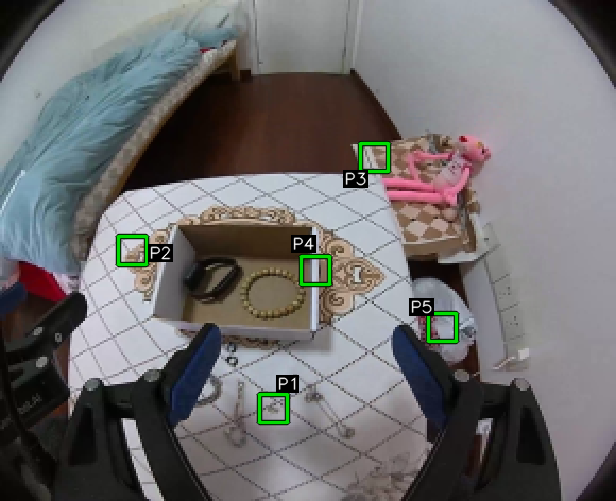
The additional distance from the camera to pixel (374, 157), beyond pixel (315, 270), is 515 mm.
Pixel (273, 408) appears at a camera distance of 241 mm.
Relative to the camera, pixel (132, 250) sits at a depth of 332 mm.
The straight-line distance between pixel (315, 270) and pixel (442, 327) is 489 mm.
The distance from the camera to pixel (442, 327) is 540 mm.
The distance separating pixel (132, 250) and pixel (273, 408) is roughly 339 mm.
